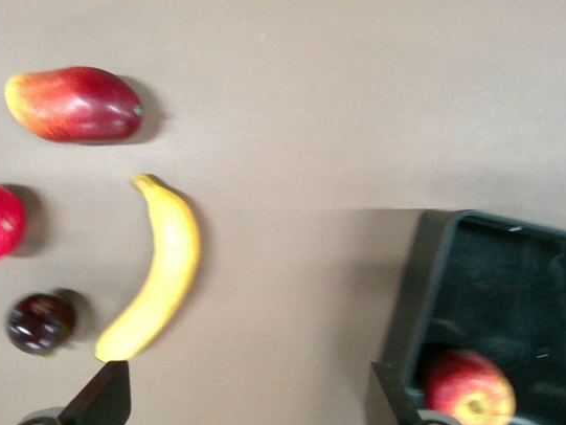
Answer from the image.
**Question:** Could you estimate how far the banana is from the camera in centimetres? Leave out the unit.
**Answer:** 36.6

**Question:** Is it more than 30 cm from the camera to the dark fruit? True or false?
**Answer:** true

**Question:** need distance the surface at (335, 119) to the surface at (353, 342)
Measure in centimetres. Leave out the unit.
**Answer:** 21.9

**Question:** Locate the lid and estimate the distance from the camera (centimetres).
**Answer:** lid not found

